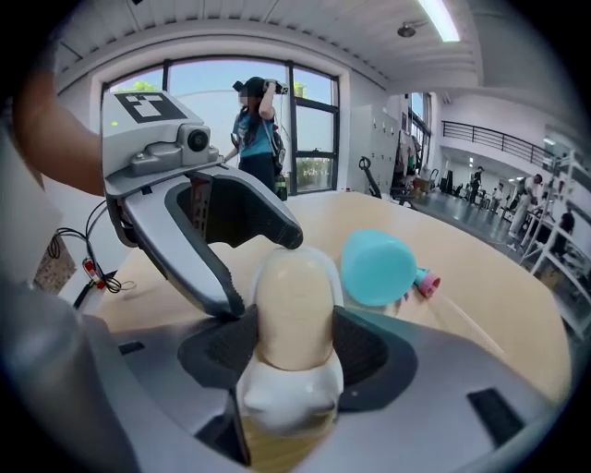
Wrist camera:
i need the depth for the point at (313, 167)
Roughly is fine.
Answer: Maybe 231 centimetres.
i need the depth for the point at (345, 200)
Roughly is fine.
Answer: Maybe 56 centimetres.
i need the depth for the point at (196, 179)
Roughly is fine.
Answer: Maybe 10 centimetres.
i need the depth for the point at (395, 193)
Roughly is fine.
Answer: Maybe 179 centimetres.
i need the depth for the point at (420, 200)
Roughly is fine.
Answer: Maybe 255 centimetres.
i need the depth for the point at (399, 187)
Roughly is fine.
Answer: Maybe 276 centimetres.
